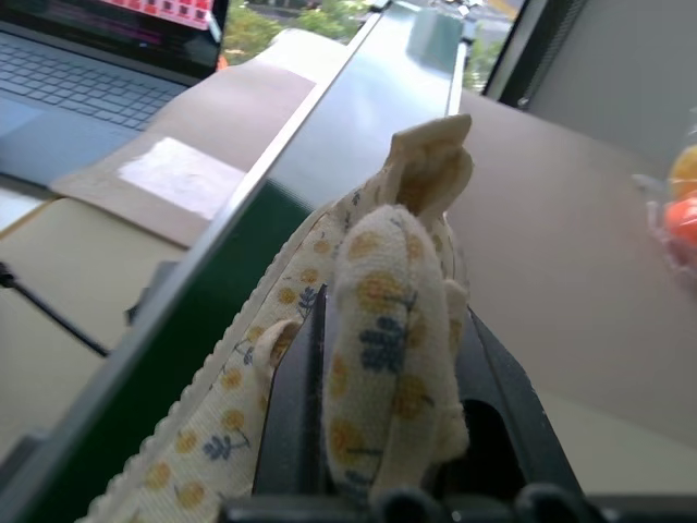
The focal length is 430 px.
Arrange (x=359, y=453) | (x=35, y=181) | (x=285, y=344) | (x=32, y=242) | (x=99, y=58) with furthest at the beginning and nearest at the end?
(x=99, y=58)
(x=35, y=181)
(x=32, y=242)
(x=285, y=344)
(x=359, y=453)

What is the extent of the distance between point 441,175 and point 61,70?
19.32 inches

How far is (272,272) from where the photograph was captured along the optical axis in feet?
0.40

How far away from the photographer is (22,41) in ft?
1.48

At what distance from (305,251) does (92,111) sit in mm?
377

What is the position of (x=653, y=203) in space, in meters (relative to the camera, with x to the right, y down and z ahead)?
(0.247, -0.048, 0.340)

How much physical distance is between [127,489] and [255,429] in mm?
28

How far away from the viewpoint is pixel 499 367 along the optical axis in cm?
6.9

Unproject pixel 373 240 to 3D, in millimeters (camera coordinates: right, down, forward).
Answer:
(4, -3, 61)

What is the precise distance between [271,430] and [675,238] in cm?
35.8

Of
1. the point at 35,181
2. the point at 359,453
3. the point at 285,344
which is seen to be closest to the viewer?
the point at 359,453

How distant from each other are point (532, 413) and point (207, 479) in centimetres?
6.0

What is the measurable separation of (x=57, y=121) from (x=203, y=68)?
0.513 ft

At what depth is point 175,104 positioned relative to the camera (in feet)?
1.00

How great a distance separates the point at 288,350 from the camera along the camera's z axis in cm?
8.0

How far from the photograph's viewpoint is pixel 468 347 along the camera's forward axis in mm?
72

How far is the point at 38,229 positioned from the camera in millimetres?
211

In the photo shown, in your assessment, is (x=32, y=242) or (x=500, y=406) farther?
(x=32, y=242)

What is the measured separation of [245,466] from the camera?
83 mm

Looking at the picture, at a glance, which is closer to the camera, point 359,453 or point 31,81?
point 359,453

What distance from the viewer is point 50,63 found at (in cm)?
43.3

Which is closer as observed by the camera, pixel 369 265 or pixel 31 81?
pixel 369 265

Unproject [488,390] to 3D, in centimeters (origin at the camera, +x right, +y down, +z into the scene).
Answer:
(2.2, 2.0, 6.5)
